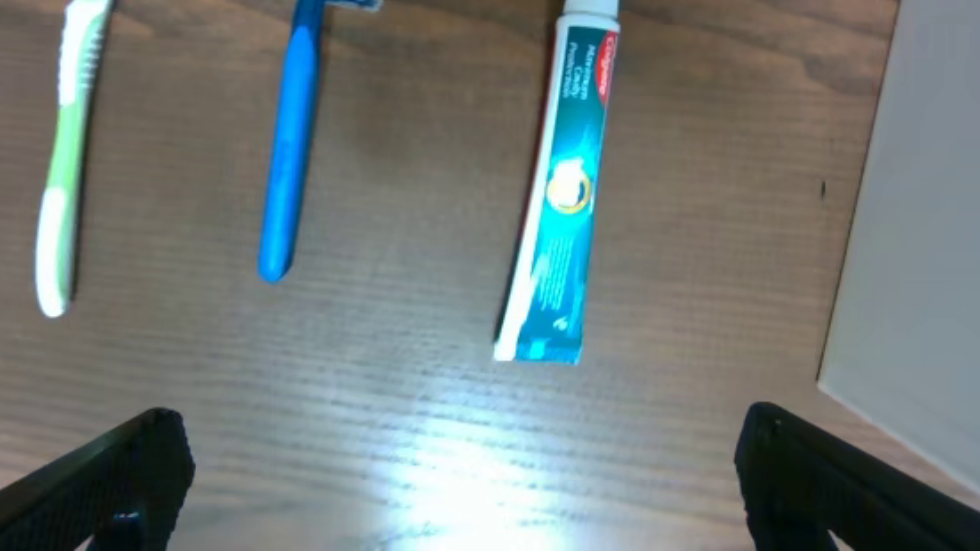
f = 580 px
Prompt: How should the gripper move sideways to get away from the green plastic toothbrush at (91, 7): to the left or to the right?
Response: right

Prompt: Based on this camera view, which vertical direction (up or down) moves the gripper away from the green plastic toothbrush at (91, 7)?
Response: down

